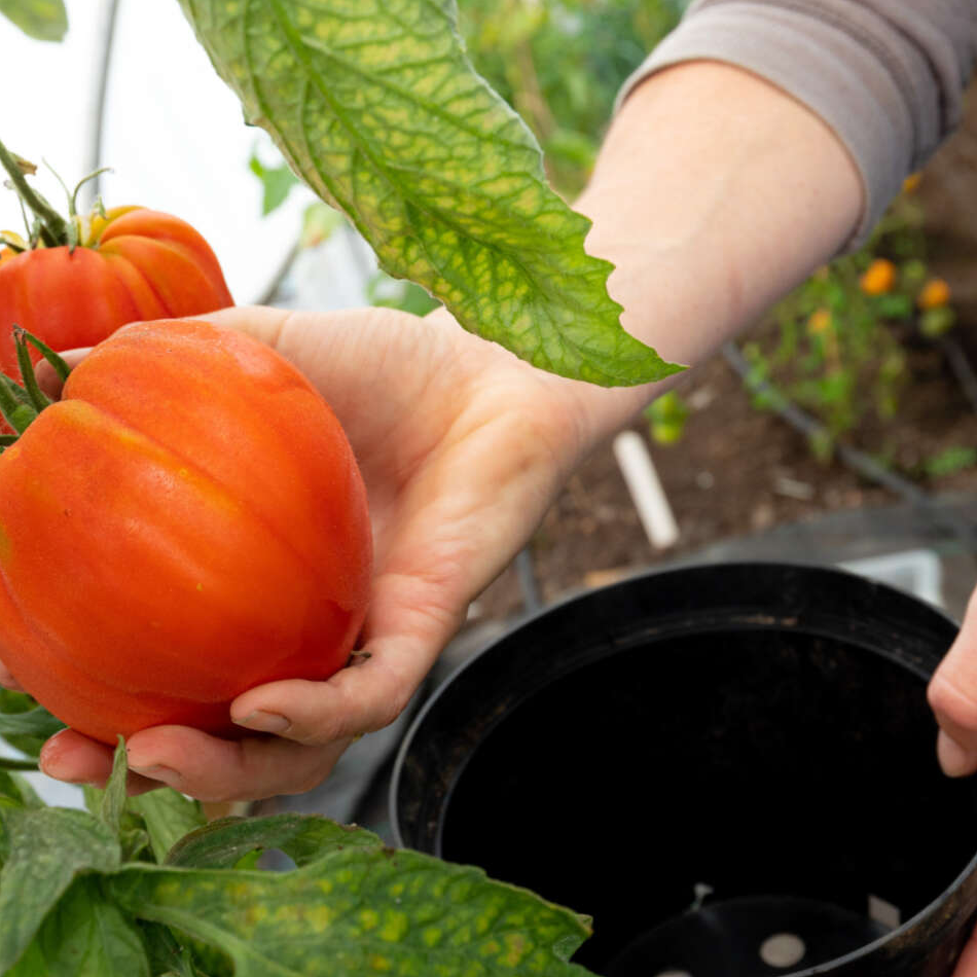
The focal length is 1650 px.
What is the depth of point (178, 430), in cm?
39.5
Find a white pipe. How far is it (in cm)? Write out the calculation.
Position in the image: (645, 490)
Endpoints: (621, 433), (668, 547)
Apparent size = sqrt((668 - 621)^2 + (547 - 433)^2) = 123 px
True size ≈ 11.9 cm
Depth = focal length * true size / apparent size = 1650 * 11.9 / 123 = 159.6 cm
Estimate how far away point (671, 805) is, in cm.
57.8
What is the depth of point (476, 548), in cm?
52.7
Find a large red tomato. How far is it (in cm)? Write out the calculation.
Position in the image: (173, 534)
Endpoints: (39, 699), (299, 375)
Apparent size = sqrt((299 - 39)^2 + (699 - 375)^2) = 415 px
True size ≈ 10.1 cm
Depth = focal length * true size / apparent size = 1650 * 10.1 / 415 = 40.2 cm
